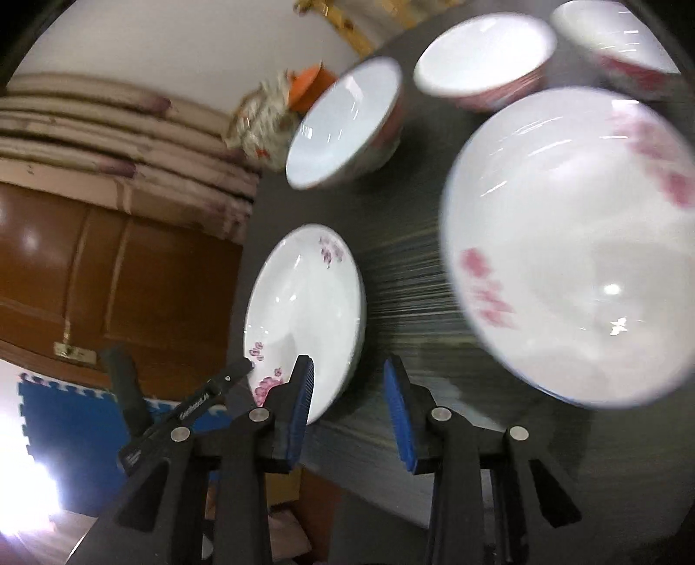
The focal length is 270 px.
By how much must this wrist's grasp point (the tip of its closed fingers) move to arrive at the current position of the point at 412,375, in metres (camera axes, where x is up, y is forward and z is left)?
(-0.018, 0.043, -0.043)

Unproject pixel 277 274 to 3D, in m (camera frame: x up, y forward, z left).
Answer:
(0.023, 0.289, 0.077)

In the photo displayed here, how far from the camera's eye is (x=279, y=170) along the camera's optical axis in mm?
435

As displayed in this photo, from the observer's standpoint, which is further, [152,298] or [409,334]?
[152,298]

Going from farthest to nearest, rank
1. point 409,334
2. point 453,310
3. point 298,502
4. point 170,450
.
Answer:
1. point 298,502
2. point 409,334
3. point 453,310
4. point 170,450

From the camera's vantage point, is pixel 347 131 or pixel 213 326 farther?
pixel 213 326

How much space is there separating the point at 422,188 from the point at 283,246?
151 millimetres

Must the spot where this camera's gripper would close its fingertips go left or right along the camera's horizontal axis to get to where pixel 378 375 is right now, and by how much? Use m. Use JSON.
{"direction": "right", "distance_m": 0.022}

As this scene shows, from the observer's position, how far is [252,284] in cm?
40.5

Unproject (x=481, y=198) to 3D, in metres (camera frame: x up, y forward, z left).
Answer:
(0.061, 0.148, -0.086)

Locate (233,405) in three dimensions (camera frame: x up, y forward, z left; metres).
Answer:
(-0.182, 0.385, 0.188)

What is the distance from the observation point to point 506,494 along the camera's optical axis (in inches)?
1.82

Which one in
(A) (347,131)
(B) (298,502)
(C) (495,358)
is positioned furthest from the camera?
(B) (298,502)

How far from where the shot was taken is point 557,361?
88 mm

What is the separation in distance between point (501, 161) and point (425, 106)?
0.404ft

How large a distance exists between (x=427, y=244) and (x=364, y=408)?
0.133m

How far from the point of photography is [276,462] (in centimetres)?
6.0

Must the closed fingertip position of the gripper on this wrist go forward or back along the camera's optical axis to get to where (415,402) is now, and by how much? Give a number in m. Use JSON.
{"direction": "back", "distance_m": 0.046}

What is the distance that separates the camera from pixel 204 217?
773mm

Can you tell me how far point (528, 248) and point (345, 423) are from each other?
7.42 inches

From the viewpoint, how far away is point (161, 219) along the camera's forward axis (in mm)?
735

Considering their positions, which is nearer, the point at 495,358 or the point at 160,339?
the point at 495,358

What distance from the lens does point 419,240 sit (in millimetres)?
190

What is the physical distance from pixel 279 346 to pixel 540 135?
0.300m

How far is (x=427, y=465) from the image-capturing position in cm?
6.0

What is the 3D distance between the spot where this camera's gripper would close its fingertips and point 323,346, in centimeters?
10.6

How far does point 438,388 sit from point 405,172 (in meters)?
0.175
